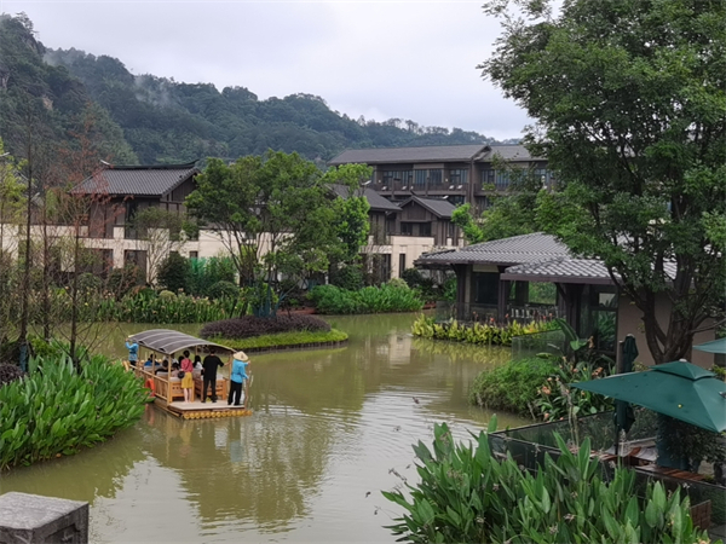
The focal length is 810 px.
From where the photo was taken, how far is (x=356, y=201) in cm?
3878

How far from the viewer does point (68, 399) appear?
12477mm

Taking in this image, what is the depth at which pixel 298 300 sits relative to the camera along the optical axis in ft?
121

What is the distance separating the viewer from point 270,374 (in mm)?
21484

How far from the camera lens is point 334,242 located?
2752cm

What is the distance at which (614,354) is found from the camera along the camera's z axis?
18.8 m

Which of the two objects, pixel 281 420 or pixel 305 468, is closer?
pixel 305 468

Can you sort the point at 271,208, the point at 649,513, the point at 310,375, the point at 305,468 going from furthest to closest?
the point at 271,208 > the point at 310,375 > the point at 305,468 > the point at 649,513

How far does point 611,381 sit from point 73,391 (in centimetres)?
824

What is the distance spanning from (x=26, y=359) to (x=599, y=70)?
35.9ft

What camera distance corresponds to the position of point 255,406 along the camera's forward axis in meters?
17.2

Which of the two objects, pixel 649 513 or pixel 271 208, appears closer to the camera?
pixel 649 513

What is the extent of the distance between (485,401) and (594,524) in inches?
402

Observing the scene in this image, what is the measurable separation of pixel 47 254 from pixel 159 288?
706 inches

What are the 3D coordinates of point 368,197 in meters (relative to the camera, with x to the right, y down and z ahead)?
(0.34, -4.60, 50.19)

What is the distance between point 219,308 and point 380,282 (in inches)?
523

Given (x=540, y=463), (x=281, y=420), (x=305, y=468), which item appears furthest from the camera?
(x=281, y=420)

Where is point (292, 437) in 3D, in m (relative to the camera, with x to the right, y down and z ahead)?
(-1.27, 2.97, 14.61)

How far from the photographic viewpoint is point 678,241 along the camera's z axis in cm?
1212

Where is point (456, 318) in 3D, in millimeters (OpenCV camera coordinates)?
(3535, 1756, 30578)

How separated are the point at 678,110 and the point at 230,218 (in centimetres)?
1661

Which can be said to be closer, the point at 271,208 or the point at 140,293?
the point at 271,208

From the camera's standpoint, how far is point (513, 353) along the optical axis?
1784 cm
